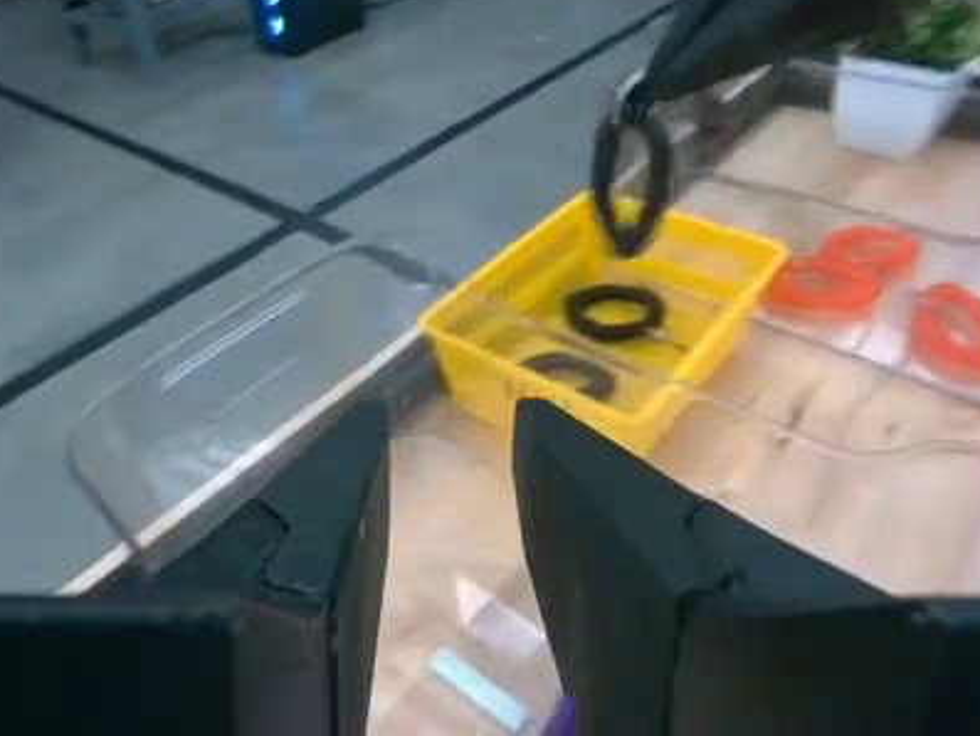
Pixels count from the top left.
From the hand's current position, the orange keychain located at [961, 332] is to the right.
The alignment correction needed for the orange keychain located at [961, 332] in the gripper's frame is 29 centimeters to the right and 10 centimeters down.
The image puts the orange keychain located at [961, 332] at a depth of 41 centimeters.
